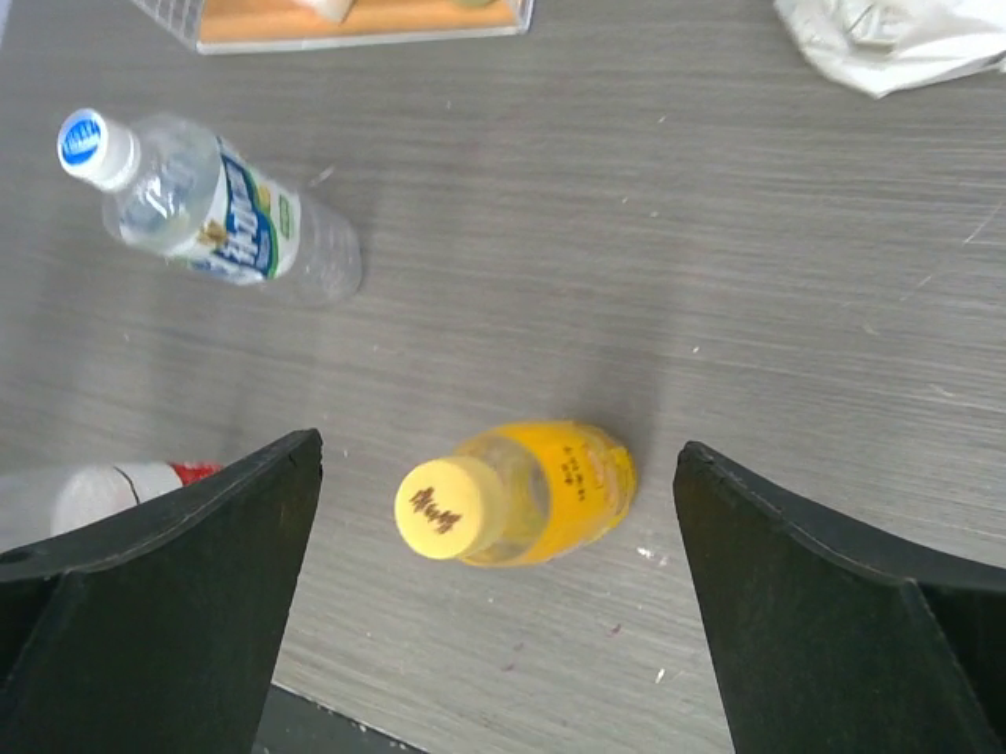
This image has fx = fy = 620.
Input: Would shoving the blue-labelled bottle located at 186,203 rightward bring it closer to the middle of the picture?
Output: Yes
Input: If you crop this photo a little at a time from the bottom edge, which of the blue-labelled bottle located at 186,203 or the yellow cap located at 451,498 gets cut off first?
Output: The yellow cap
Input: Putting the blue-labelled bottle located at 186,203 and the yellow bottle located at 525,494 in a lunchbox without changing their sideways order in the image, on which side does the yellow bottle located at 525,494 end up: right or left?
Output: Right
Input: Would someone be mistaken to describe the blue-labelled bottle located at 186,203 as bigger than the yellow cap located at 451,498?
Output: No
